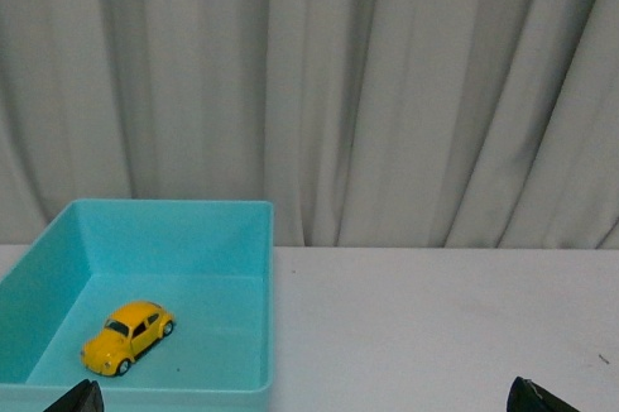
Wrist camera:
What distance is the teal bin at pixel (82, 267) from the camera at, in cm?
approx. 59.6 cm
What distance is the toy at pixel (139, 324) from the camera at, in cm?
approx. 46.5 cm
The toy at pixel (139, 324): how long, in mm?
approx. 87 mm
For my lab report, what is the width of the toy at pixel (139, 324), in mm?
approx. 46 mm
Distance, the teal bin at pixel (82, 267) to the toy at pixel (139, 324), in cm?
approx. 17.2 cm
